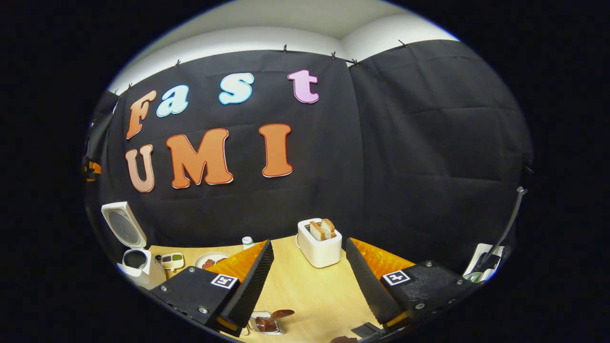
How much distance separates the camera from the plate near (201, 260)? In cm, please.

~46.8 cm.

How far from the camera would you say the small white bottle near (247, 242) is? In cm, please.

~44.5 cm.

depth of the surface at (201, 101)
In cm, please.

~57.0 cm.

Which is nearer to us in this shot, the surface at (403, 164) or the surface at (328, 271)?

The surface at (328, 271).

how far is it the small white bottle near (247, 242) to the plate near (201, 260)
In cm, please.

~33.8 cm.

